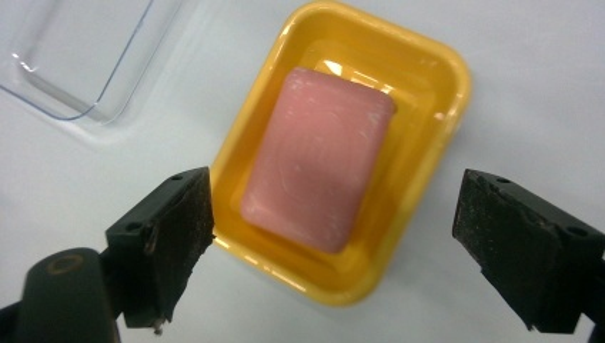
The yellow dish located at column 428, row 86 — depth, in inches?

6.1 in.

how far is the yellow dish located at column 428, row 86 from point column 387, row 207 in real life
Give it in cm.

6.5 cm.

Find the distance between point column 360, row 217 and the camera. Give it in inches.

6.3 in.

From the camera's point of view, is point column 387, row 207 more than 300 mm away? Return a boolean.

False

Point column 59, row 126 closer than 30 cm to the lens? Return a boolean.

True

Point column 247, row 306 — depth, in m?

0.179 m.

